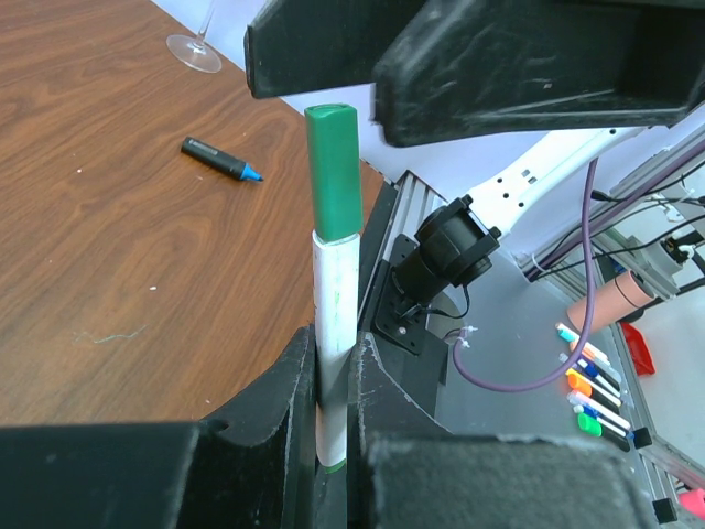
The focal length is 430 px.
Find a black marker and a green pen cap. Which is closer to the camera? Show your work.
Black marker: pixel (194, 148), depth ≈ 49.2 cm
Green pen cap: pixel (332, 123), depth ≈ 9.3 cm
Depths: 9.3 < 49.2
Closer to the camera: green pen cap
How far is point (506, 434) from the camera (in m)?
0.52
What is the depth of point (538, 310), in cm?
76.0
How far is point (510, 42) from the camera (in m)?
0.07
